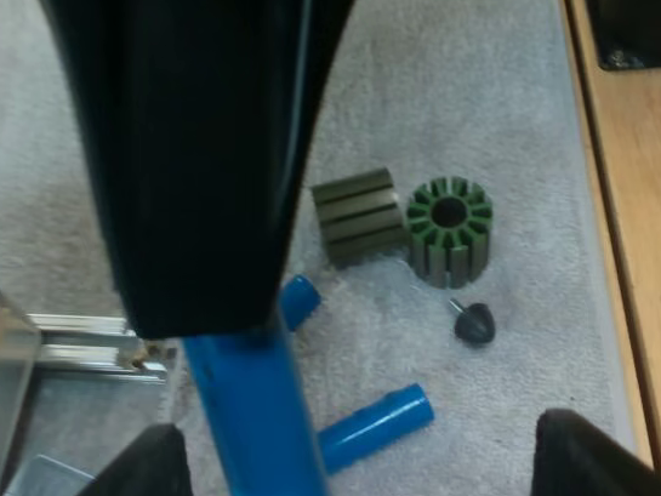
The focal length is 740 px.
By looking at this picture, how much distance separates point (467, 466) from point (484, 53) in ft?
0.780

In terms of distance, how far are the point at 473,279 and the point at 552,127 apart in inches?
4.08

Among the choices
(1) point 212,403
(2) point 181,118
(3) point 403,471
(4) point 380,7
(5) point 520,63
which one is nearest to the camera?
(2) point 181,118

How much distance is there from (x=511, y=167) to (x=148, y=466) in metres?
0.333

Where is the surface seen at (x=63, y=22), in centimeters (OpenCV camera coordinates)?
(-3.3, -2.8, 9.2)

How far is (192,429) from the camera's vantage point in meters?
0.347

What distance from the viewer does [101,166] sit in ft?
0.328

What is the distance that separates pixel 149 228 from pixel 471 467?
255 mm

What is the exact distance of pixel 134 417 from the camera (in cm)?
35.4

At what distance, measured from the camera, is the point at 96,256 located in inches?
15.82

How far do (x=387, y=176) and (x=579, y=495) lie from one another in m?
0.278

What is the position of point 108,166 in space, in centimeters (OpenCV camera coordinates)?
(-3.0, -1.1, 10.0)

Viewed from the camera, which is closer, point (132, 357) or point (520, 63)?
point (132, 357)

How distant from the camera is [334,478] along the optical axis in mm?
329

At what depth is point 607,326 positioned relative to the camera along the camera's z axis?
0.346 m

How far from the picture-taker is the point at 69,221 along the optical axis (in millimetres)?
415

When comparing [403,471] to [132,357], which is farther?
[132,357]

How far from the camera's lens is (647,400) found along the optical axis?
0.328 metres

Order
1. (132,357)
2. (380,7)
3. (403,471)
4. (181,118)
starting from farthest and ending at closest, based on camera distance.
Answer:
(380,7) > (132,357) > (403,471) > (181,118)

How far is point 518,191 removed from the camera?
0.387 meters

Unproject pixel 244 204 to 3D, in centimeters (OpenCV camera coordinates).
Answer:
(-1.3, -0.6, 10.8)

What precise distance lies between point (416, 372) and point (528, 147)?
140 mm

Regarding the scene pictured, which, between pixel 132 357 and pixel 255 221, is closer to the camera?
pixel 255 221
